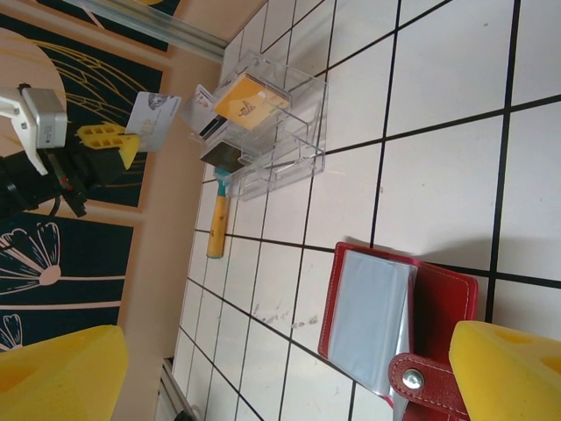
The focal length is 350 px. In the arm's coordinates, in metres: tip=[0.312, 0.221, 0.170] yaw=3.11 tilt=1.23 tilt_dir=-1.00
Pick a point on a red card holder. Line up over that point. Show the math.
Red card holder: pixel (444, 297)
Spot straight below the gripper: right of the image
Error right in the image ~ -0.053 m
Error up in the image ~ 0.033 m
Image right, in the arm's axes = (cos(yaw), sin(yaw)) = (cos(3.11), sin(3.11)) = (-1.000, 0.032)
Image up, in the arm's axes = (-sin(yaw), cos(yaw)) = (-0.032, -1.000)
Move = error right * image right + error up * image up = -0.053 * (-1.000, 0.032) + 0.033 * (-0.032, -1.000) = (0.052, -0.035) m
Target = tip + move = (0.312, 0.221) + (0.052, -0.035) = (0.364, 0.186) m
Length of the move = sqrt(0.052**2 + (-0.035)**2) = 0.063 m
Lined up to begin with (within 0.02 m)? 0.063 >= 0.02, so no
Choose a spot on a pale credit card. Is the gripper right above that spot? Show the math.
Pale credit card: pixel (154, 110)
Spot straight below the gripper: right of the image
Error right in the image ~ -0.248 m
Error up in the image ~ 0.262 m
Image right, in the arm's axes = (cos(yaw), sin(yaw)) = (cos(3.11), sin(3.11)) = (-1.000, 0.032)
Image up, in the arm's axes = (-sin(yaw), cos(yaw)) = (-0.032, -1.000)
Move = error right * image right + error up * image up = -0.248 * (-1.000, 0.032) + 0.262 * (-0.032, -1.000) = (0.240, -0.270) m
Target = tip + move = (0.312, 0.221) + (0.240, -0.270) = (0.552, -0.049) m
Length of the move = sqrt(0.240**2 + (-0.270)**2) = 0.361 m
Lined up (within 0.02 m)? 0.361 >= 0.02, so no
